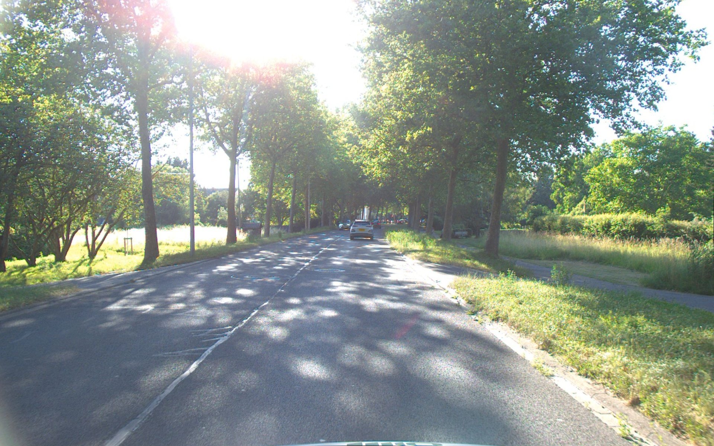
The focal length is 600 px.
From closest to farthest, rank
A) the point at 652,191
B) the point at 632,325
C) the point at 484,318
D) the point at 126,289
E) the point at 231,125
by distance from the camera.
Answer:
1. the point at 632,325
2. the point at 484,318
3. the point at 126,289
4. the point at 231,125
5. the point at 652,191

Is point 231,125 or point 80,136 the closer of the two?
point 80,136

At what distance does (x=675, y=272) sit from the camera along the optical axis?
23.7 metres

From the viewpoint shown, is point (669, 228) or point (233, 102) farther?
point (669, 228)

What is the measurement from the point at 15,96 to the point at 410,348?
68.0 ft

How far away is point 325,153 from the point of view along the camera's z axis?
60.0m

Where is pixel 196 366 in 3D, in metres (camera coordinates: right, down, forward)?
(-1.74, 1.47, 6.29)

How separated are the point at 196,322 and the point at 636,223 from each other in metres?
40.9

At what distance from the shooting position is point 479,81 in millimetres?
21108

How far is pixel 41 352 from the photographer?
22.6 ft

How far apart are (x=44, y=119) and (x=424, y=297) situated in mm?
20551

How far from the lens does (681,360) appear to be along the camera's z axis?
5830 millimetres

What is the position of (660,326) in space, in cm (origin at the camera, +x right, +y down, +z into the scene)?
(386, 133, 779)

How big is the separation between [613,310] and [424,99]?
15.1m

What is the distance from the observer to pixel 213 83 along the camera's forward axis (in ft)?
102

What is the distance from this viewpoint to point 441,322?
30.4 ft

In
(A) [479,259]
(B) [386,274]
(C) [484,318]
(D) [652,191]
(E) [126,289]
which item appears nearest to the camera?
(C) [484,318]

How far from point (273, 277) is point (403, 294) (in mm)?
4568

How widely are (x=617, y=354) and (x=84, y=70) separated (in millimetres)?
20839

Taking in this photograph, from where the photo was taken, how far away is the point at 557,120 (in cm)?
2535

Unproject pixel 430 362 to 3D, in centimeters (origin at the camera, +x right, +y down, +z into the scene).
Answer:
(75, 152, 669)

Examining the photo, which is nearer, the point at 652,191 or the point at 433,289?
the point at 433,289

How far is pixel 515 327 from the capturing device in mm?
8507
